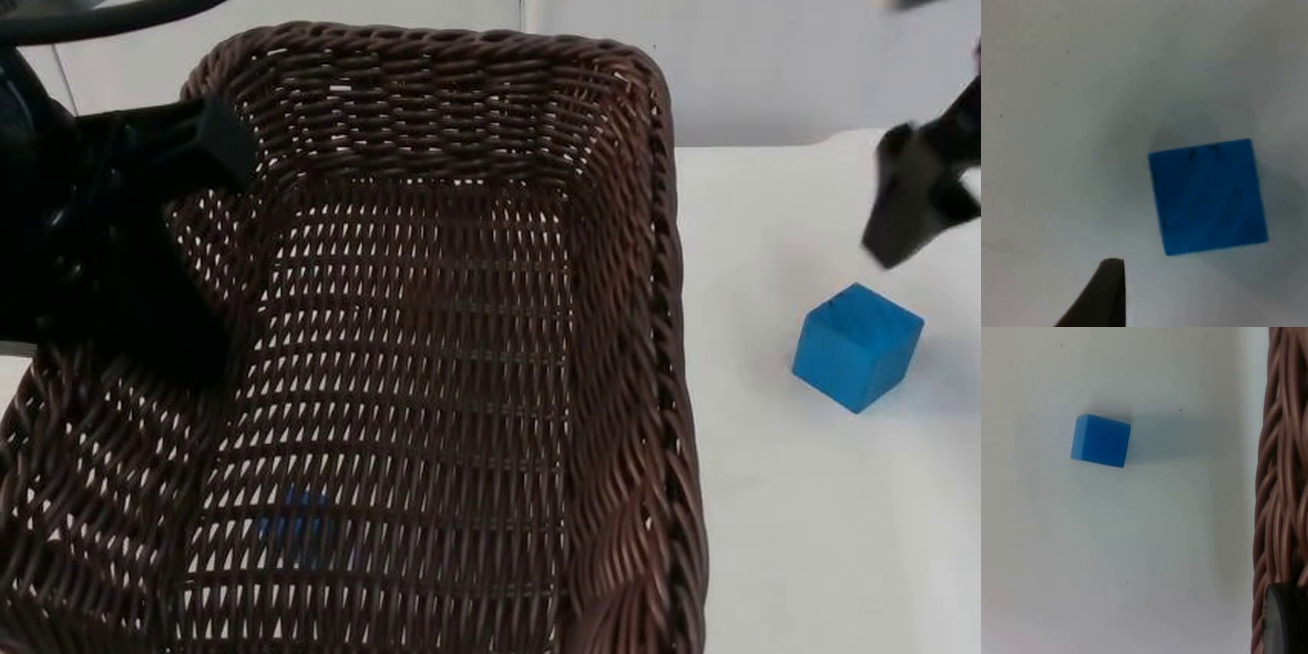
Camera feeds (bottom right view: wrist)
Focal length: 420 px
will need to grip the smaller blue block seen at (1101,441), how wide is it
37 millimeters

